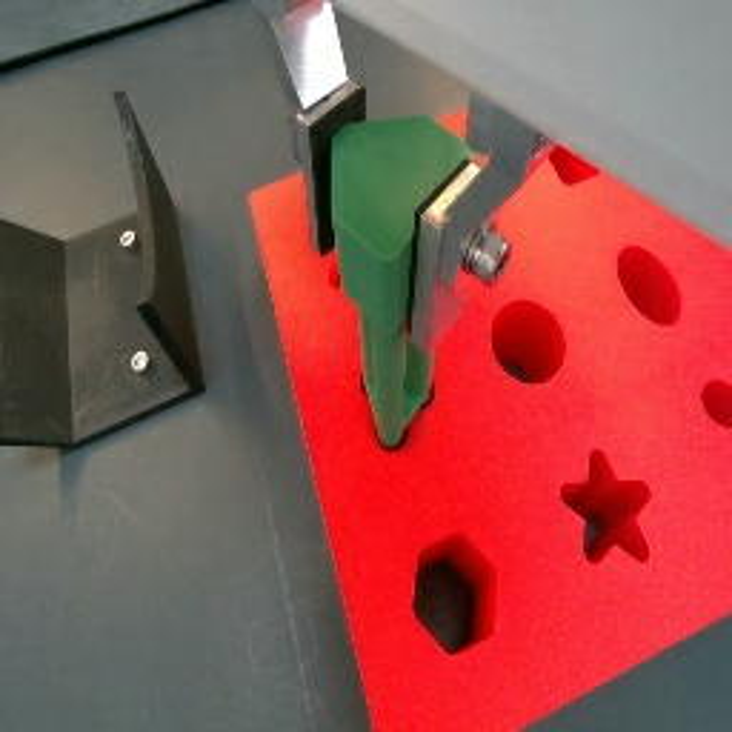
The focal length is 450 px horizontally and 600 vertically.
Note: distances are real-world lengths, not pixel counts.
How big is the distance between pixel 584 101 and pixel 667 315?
0.673ft

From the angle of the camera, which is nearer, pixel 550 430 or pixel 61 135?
pixel 550 430

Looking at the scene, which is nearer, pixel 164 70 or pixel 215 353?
pixel 215 353

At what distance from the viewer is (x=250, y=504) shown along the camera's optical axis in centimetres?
24.1

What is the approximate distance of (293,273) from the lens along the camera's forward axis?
232mm

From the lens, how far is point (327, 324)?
220 millimetres

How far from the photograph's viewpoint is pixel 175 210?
309 mm

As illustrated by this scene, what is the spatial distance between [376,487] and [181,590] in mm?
112

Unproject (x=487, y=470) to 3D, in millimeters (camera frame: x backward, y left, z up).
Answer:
(-191, -56, -34)

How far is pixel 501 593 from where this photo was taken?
0.568 ft

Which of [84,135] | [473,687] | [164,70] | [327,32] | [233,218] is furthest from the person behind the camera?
[164,70]

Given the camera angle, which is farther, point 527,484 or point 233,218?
point 233,218

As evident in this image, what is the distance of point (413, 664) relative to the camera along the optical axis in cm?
16.6

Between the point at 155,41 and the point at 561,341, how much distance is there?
381mm

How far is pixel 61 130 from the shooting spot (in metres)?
0.351

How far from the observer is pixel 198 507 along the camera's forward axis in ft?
0.794

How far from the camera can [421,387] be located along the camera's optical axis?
0.191 m

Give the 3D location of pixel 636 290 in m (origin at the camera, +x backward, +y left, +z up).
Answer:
(-0.243, -0.153, 0.031)

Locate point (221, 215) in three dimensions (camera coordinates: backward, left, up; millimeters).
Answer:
(-313, 96, 79)

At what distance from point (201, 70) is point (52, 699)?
343mm

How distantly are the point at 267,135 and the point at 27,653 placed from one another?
0.283m

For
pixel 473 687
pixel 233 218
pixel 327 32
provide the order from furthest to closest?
pixel 233 218 → pixel 473 687 → pixel 327 32

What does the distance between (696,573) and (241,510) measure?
206 mm
